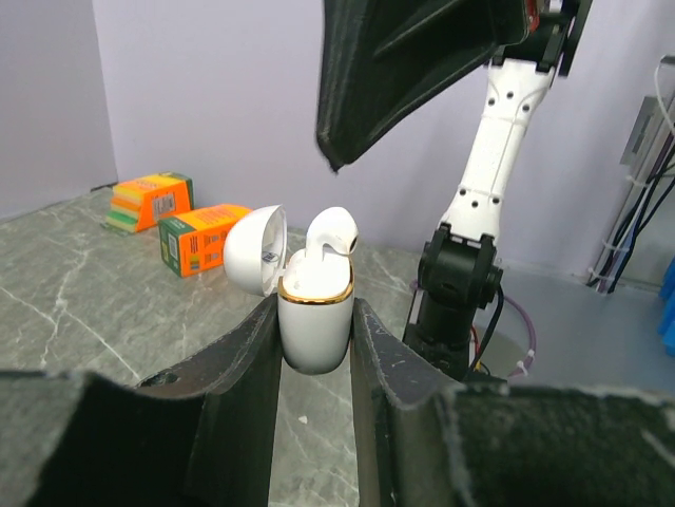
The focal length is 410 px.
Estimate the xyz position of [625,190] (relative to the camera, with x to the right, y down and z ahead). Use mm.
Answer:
(461, -104, 649)

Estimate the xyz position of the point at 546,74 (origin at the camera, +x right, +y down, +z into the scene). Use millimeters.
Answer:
(213, -184, 414)

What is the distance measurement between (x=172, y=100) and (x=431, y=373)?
88.5 cm

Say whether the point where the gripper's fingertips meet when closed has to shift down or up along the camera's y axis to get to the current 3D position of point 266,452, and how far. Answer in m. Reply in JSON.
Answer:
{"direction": "down", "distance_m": 0.033}

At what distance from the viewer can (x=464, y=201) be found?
44.3 cm

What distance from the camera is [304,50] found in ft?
2.322

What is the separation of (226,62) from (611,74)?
2.083 ft

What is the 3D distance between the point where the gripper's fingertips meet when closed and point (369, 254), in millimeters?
591

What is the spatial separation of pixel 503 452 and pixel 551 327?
2.065 feet

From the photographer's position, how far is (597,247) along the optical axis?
70.1 cm

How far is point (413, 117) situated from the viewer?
70.1 cm

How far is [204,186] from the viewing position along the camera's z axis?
887mm

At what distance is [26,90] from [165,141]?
241mm

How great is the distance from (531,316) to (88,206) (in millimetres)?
819

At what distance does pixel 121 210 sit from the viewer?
2.399ft

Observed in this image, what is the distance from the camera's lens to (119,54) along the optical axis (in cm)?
81.6

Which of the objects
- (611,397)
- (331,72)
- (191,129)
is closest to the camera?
(611,397)

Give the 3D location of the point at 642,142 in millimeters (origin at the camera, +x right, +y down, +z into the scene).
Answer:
(468, -174, 623)

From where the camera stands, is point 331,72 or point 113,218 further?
point 113,218

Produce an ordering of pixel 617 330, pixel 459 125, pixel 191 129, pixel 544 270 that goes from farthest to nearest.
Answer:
pixel 191 129 → pixel 544 270 → pixel 459 125 → pixel 617 330

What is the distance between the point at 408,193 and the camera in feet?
2.495

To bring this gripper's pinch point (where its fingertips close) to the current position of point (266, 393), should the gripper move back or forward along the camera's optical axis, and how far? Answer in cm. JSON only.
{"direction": "back", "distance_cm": 4.6}

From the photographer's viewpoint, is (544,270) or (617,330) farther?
(544,270)

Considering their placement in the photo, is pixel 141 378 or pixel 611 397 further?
pixel 141 378

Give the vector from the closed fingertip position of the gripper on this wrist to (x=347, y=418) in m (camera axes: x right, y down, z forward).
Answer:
(0.017, 0.144, 0.262)

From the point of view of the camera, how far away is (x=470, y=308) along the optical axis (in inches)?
18.67

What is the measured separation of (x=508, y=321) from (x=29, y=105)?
2.909 ft
